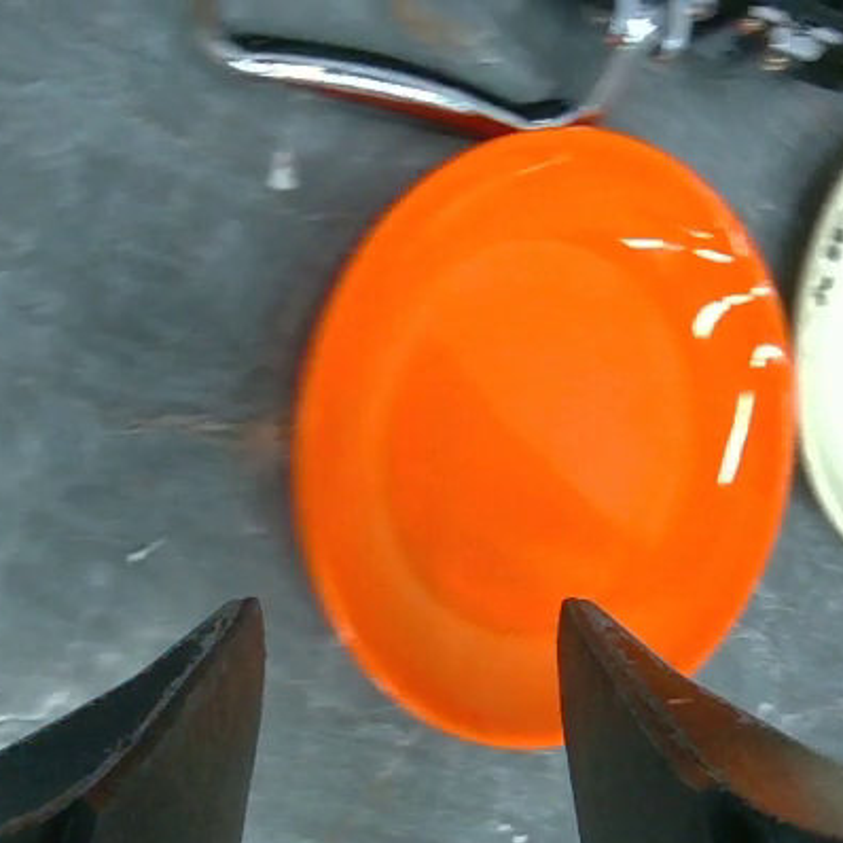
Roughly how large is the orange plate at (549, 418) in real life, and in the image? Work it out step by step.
Actual span ≈ 14.8 cm
Edges: (544, 132), (544, 746)
Span in the image = 746 - 132 = 614 px
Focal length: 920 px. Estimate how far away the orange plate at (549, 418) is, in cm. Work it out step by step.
Distance from the camera = focal length * actual span / span in the image = 920 * 14.8 / 614 = 22.2 cm
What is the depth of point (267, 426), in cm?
20.3
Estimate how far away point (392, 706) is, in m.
0.230
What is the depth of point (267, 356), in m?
0.201
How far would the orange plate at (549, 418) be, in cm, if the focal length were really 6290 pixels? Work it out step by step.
Distance from the camera = focal length * actual span / span in the image = 6290 * 14.8 / 614 = 151.6 cm
